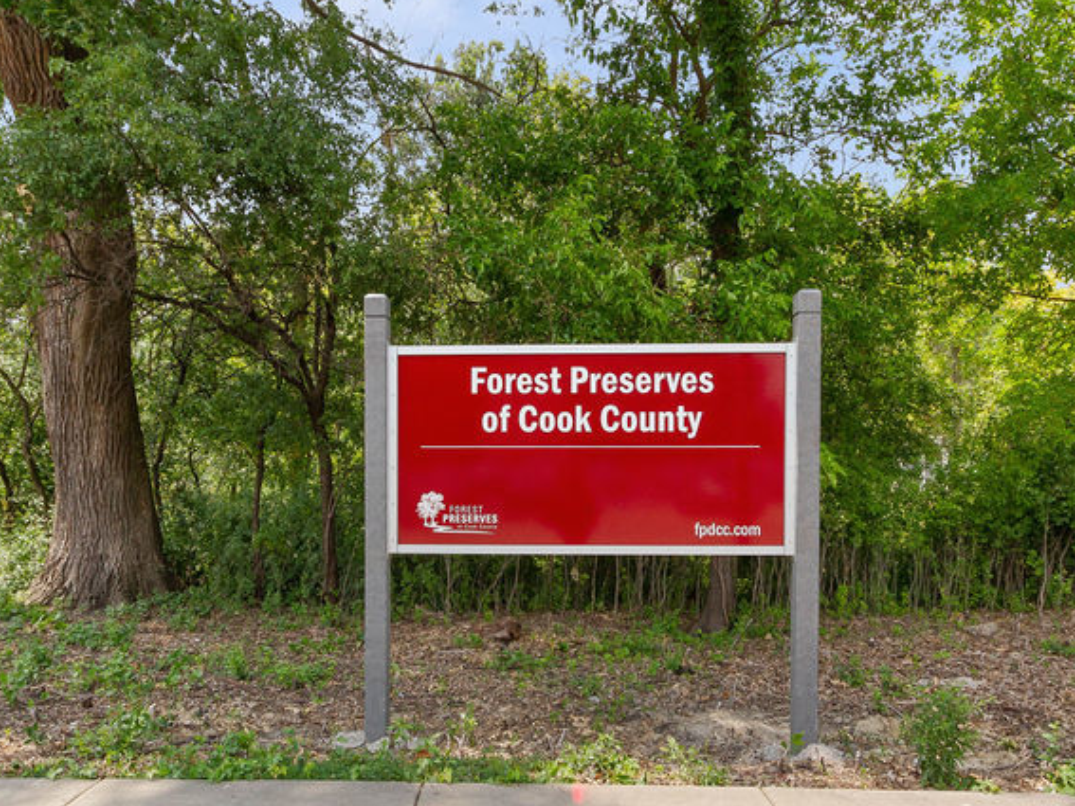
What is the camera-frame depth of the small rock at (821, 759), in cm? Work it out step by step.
Opposite edges: (790, 756), (846, 765)
Real size across the view ≈ 29.3 cm
Apparent size = √((846 − 790)² + (765 − 756)²) = 57 px
Focal length ≈ 860 px
Distance = focal length × real size / apparent size = 860 × 29.3 / 57 = 442.1 cm
